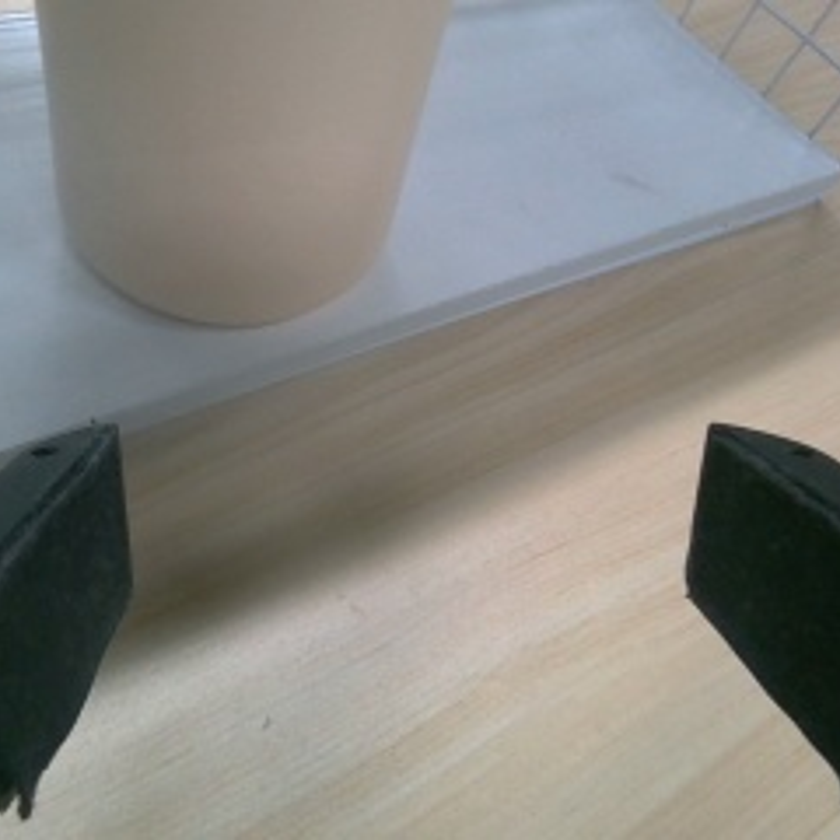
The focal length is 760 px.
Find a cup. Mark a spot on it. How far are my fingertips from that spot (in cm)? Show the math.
Where the fingertips would meet: at (397, 470), depth ≈ 11.4 cm
Cup: at (236, 106), depth ≈ 13.4 cm
Forward = object depth − fingertip depth = 13.4 − 11.4 = 2.0 cm
Right of the fingertips ≈ -2.7 cm
Down from the fingertips ≈ -6.3 cm
Total distance = √(forward² + right² + down²) = √(2.0² + (-2.7)² + (-6.3)²) = 7.1 cm
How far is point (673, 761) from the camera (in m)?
0.166
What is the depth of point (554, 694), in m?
0.169
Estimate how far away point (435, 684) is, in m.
0.165
